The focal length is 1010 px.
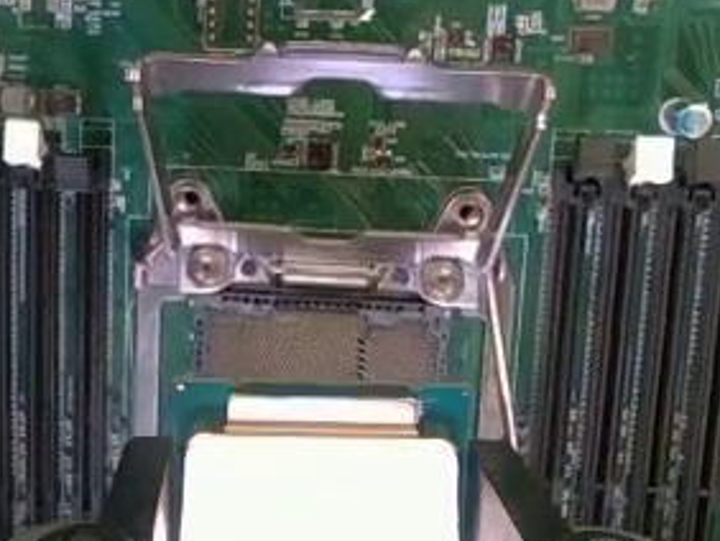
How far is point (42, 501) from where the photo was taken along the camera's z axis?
0.213m

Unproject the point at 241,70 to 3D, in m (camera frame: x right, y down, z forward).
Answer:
(-0.017, -0.029, 0.143)

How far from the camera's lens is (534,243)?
0.204m

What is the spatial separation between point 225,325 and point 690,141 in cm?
9.3

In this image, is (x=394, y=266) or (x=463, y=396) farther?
(x=394, y=266)

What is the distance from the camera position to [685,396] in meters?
0.209

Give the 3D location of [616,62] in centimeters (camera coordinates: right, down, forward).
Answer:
(4.9, -4.0, 19.7)

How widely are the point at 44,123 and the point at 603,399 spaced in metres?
0.124

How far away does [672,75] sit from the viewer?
0.198 metres

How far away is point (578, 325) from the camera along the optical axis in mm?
206

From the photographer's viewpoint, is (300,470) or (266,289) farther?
(266,289)

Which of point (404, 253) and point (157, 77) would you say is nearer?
point (157, 77)

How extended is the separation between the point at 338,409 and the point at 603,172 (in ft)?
0.226

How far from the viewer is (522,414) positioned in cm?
21.1

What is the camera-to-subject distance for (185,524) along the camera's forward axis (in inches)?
5.55

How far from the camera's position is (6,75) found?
0.633 feet

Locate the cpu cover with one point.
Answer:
(338, 85)

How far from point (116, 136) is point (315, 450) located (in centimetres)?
8.7
